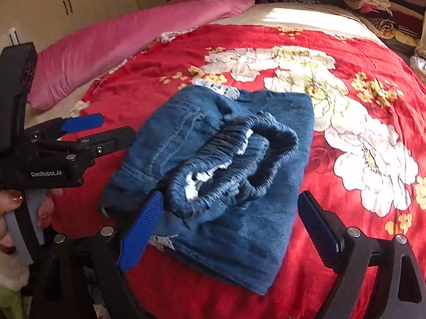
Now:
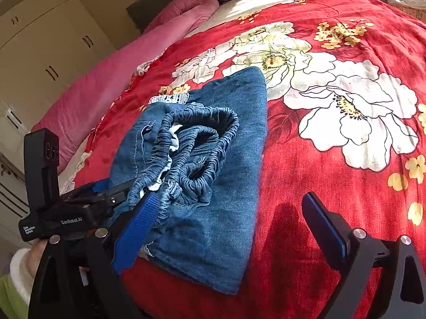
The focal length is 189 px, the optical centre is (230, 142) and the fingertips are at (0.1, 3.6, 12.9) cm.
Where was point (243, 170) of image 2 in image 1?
[288, 188]
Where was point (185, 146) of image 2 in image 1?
[252, 154]
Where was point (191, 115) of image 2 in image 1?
[268, 127]
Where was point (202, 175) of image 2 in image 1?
[262, 184]
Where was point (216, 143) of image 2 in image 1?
[276, 157]
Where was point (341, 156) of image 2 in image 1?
[359, 198]
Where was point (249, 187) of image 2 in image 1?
[292, 204]
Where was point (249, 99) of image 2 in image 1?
[300, 124]
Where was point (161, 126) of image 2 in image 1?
[233, 125]
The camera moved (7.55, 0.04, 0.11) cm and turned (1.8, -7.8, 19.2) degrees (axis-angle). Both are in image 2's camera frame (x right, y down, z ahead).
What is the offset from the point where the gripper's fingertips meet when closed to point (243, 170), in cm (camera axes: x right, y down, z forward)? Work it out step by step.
Same point in image 1: (288, 188)
Lens distortion: small
Without the rotation = (288, 188) rotated by (-1.8, 7.8, -19.2) degrees = (332, 170)
Shift in x = 332 − 243 = 89 px
Pixels from centre = 332 − 230 = 102 px
Depth = (focal length × move right − pixels from centre × move ahead) ÷ shift = (189 × 7.55 − 102 × 0.11) ÷ 89 = (1426.95 − 11.22) ÷ 89 = 1415.73 ÷ 89 = 15.9 cm
Right of the camera = (x − centre x) × depth ÷ focal length = (243 − 230) × 15.9 ÷ 189 = 1.1 cm
Down from the camera = (y − centre y) × depth ÷ focal length = (170 − 142) × 15.9 ÷ 189 = 2.4 cm
From the fingertips = (right, down, depth) − fingertips = (1.1, 2.4, 15.9) − (0.1, 3.6, 12.9) = (1.0, -1.2, 3.0) cm
If I closed now, would that point be between the fingertips? no
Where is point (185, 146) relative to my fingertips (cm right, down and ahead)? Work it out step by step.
Same point in image 1: (252, 154)
Lens distortion: small
Without the rotation = (252, 154) rotated by (-1.8, 7.8, -19.2) degrees = (282, 148)
Shift in x = 282 − 185 = 97 px
Pixels from centre = 282 − 230 = 52 px
Depth = (focal length × move right − pixels from centre × move ahead) ÷ shift = (189 × 7.55 − 52 × 0.11) ÷ 97 = (1426.95 − 5.72) ÷ 97 = 1421.23 ÷ 97 = 14.7 cm
Right of the camera = (x − centre x) × depth ÷ focal length = (185 − 230) × 14.7 ÷ 189 = -3.5 cm
Down from the camera = (y − centre y) × depth ÷ focal length = (146 − 142) × 14.7 ÷ 189 = 0.3 cm
From the fingertips = (right, down, depth) − fingertips = (-3.5, 0.3, 14.7) − (0.1, 3.6, 12.9) = (-3.6, -3.3, 1.8) cm
If I closed now, would that point be between the fingertips? no
